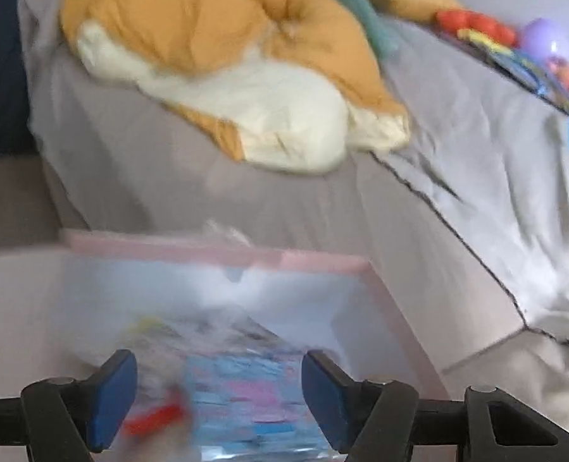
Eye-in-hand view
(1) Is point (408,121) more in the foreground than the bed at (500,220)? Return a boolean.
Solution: False
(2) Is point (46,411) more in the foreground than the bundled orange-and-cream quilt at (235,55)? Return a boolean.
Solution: True
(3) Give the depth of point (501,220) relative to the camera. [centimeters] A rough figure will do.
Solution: 82 centimeters
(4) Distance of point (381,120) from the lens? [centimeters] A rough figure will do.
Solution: 89 centimeters
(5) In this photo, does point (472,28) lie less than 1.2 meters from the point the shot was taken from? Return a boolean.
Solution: True
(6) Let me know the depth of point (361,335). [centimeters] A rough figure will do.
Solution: 30 centimeters
